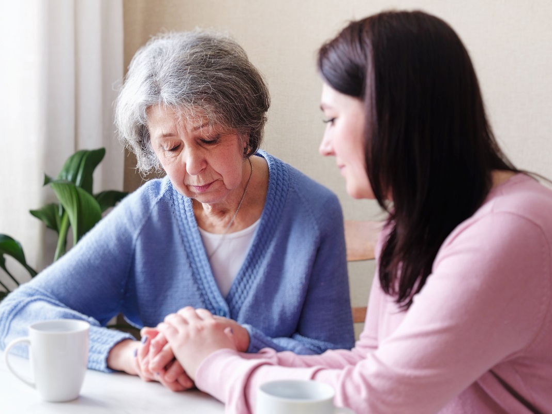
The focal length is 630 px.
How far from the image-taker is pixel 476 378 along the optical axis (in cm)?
72

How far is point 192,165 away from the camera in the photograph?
1215 mm

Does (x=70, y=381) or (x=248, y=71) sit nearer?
(x=70, y=381)

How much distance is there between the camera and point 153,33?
274cm

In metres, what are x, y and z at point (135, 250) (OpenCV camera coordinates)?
(-0.30, 0.09, 1.35)

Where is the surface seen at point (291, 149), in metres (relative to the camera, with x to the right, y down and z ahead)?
(0.05, -0.17, 1.87)

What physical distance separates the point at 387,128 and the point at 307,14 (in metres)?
1.67

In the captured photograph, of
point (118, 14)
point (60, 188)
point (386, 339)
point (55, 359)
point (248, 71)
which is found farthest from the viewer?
point (118, 14)

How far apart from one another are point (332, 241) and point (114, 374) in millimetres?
537

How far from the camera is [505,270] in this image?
68 cm

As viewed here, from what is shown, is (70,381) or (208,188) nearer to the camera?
(70,381)

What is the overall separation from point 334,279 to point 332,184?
3.41 ft

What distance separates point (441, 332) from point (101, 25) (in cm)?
226

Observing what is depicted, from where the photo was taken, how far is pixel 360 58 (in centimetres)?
78

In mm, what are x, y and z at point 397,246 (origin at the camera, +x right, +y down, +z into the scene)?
(168, 55, 866)

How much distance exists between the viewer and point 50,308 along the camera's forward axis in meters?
1.17

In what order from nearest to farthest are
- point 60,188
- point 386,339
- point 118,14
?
1. point 386,339
2. point 60,188
3. point 118,14

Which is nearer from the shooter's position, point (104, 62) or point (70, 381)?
point (70, 381)

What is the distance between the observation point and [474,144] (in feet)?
2.62

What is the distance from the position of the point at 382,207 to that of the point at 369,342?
280 millimetres

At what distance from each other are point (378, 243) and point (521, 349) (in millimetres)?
338

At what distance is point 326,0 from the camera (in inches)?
90.5

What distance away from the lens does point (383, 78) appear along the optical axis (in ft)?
2.50
